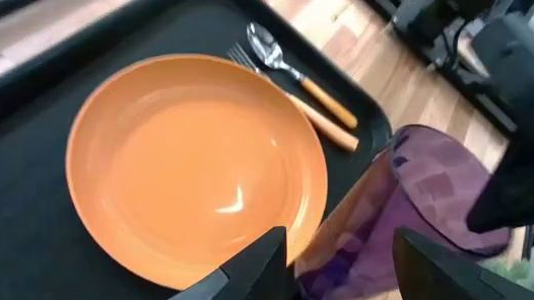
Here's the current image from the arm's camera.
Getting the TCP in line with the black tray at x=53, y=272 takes 23 centimetres to the left and 10 centimetres down.
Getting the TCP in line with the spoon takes 8 centimetres to the left and 8 centimetres up.
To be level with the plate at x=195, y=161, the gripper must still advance 24 centimetres.
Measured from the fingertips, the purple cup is 14 centimetres away.
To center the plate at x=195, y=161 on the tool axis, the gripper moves 14 centimetres to the left and 4 centimetres down.
